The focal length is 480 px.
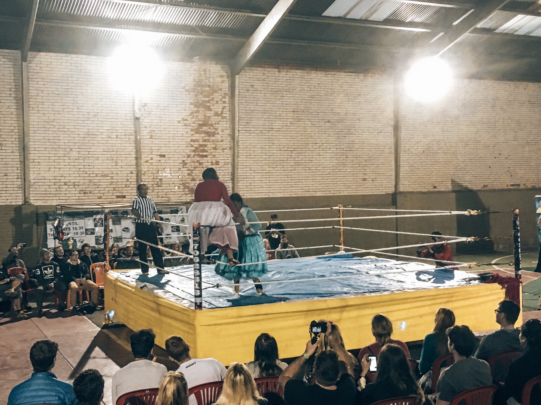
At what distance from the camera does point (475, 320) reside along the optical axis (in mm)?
5832

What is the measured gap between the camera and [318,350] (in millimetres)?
3436

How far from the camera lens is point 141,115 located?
11.6 meters

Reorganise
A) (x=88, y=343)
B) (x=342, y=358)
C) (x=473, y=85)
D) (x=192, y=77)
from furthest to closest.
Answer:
(x=473, y=85) → (x=192, y=77) → (x=88, y=343) → (x=342, y=358)

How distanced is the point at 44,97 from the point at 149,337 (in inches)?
361

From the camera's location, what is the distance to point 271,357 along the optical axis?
3.20 m

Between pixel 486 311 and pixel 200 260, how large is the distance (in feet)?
12.1

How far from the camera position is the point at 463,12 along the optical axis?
1225 centimetres

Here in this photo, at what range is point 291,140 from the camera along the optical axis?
13.1 metres

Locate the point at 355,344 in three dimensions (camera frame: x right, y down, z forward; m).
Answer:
(0.92, 1.54, 5.17)

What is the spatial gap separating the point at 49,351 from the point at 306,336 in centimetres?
268

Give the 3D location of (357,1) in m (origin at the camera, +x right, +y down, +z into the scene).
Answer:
(2.04, -4.73, 11.23)

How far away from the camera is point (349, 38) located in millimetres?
12633

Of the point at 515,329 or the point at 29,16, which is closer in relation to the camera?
the point at 515,329

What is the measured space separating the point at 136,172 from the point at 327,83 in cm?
581

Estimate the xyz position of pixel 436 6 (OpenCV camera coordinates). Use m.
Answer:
(4.14, -4.90, 11.94)

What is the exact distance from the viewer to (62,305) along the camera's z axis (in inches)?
327

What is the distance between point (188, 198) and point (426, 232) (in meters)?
7.18

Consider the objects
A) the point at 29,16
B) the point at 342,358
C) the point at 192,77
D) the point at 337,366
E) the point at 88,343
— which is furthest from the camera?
the point at 192,77

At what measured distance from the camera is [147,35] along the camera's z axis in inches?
442

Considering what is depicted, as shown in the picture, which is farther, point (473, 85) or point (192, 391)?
point (473, 85)

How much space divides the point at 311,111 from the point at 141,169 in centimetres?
487

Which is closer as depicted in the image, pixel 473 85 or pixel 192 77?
pixel 192 77
